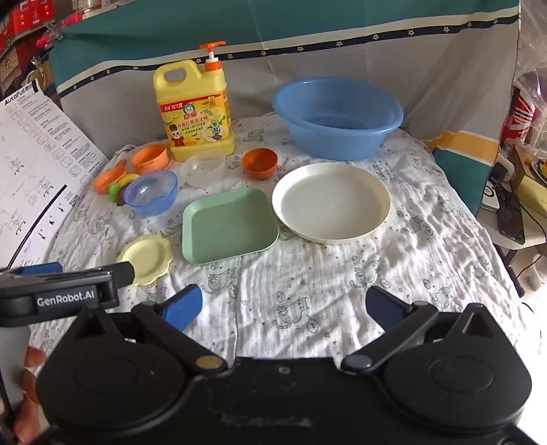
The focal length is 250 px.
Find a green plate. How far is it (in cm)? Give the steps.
Position in the image: (234, 223)
Edge pixels: (182, 235), (273, 214)
Size in pixels = √((273 − 182)² + (235 − 214)²) = 93 px
True size ≈ 14.7 cm
Distance = focal length × true size ÷ size in pixels = 250 × 14.7 ÷ 93 = 39.5 cm
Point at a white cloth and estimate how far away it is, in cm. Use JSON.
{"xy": [293, 299], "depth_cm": 29.8}
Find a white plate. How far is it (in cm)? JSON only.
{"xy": [329, 203], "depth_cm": 40.8}
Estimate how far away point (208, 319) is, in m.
0.281
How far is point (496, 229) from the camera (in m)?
0.405
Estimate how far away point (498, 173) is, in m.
0.454
